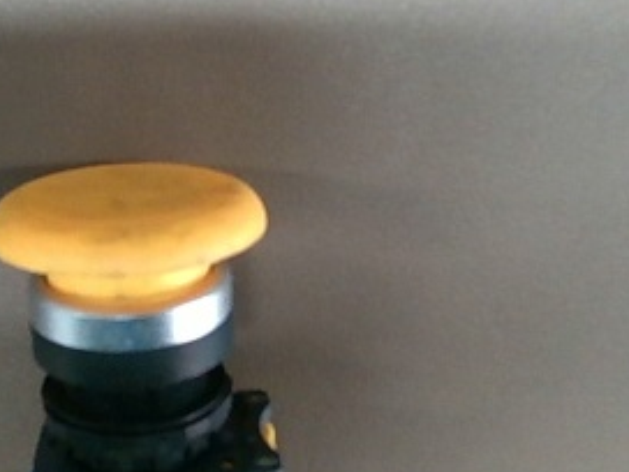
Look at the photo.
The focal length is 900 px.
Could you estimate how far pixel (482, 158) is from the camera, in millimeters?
147 millimeters
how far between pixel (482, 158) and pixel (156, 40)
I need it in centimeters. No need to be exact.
5 centimeters
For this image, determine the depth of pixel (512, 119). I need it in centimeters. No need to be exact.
15 centimeters
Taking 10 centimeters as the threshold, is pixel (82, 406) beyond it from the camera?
Yep
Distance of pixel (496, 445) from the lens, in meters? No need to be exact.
0.16 meters
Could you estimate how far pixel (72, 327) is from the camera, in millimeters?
117 millimeters
